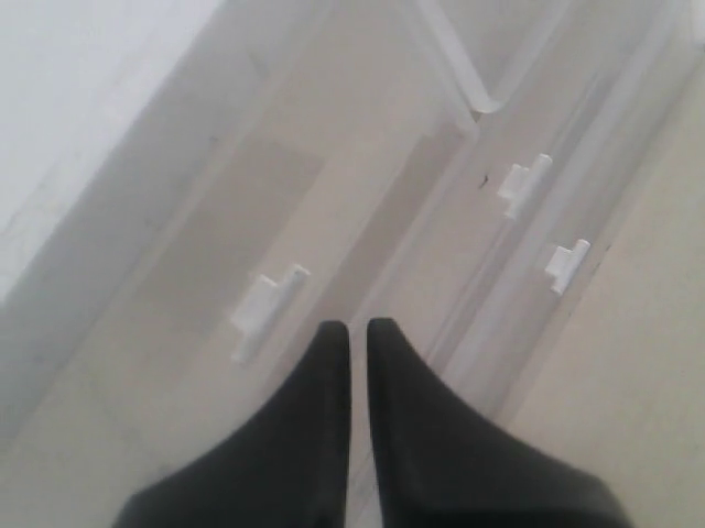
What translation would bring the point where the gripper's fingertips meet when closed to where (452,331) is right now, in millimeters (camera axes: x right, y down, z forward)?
(43, 9, 120)

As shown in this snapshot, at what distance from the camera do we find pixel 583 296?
0.30 meters

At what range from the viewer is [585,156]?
10.27 inches

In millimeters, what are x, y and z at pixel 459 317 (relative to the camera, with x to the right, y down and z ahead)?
(48, 35, 240)

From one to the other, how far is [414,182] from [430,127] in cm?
2.0

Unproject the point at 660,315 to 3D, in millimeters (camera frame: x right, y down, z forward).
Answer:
(155, 38, 275)

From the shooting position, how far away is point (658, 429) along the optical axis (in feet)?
0.83

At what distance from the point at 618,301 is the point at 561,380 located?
0.05 metres

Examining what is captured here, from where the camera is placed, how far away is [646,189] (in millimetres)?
305

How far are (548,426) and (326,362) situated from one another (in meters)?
0.22

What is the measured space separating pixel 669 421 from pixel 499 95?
0.17 metres

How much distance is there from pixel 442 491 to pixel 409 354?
4.3cm

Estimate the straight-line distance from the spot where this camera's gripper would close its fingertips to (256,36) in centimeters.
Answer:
8.0

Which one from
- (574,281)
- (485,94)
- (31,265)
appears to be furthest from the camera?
(574,281)

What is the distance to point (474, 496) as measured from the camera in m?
0.05

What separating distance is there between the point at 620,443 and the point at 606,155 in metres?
0.14

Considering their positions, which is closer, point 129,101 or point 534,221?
point 129,101

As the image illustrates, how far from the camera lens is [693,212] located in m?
0.29

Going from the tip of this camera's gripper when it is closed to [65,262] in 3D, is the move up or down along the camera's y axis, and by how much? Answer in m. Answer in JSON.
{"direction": "up", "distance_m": 0.027}

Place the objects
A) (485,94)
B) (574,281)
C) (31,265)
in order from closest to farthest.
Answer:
(31,265) → (485,94) → (574,281)

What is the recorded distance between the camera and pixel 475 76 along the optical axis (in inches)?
7.57

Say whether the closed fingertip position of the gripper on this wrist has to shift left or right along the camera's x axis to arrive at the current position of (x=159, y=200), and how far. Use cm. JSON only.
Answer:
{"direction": "left", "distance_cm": 4.4}

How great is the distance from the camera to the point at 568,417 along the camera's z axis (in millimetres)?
275

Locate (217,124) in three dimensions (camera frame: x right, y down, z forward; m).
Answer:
(-0.030, -0.026, 0.122)

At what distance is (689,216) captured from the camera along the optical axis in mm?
291

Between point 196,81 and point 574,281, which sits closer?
point 196,81
